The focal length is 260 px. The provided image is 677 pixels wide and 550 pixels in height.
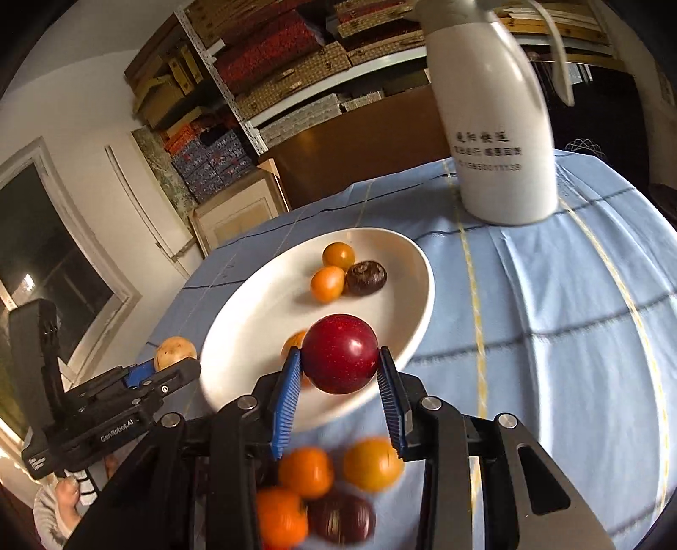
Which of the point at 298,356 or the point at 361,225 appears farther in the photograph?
the point at 361,225

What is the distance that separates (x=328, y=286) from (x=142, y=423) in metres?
0.205

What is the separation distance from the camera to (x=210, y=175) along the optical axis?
1.266 meters

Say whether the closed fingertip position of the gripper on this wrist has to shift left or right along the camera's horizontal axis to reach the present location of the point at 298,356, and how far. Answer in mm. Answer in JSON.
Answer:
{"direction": "left", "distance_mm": 20}

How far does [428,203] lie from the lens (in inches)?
14.08

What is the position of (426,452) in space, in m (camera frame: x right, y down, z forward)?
(0.025, 0.048, 0.062)

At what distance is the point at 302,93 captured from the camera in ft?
2.800

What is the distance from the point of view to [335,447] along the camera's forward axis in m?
0.165

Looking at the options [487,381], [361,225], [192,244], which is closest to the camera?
[487,381]

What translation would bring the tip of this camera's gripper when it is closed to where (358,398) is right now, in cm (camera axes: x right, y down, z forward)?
(1.0, 3.2, 2.2)

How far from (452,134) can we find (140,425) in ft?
1.240

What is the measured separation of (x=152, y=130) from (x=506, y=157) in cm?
177.6

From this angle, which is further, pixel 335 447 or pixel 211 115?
pixel 211 115

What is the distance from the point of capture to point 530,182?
20.7cm

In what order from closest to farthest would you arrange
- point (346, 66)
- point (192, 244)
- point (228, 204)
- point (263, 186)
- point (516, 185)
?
point (516, 185) → point (346, 66) → point (263, 186) → point (228, 204) → point (192, 244)

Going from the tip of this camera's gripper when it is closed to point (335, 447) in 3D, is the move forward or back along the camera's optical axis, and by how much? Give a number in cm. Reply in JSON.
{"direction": "forward", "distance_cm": 3.7}

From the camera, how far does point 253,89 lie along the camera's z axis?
0.842 metres

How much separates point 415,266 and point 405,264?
18 millimetres

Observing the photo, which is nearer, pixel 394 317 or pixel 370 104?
pixel 394 317

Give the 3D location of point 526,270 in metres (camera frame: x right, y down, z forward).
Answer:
(0.175, -0.017, 0.200)

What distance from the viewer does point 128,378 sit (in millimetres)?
159

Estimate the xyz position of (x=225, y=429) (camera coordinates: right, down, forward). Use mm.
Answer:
(-32, 40, 60)

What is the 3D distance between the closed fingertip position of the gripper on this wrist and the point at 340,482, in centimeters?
9.8

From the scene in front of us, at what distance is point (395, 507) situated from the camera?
0.383 ft

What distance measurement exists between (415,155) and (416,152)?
0.041 feet

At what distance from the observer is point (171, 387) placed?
0.490 ft

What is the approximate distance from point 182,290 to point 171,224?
99.1 centimetres
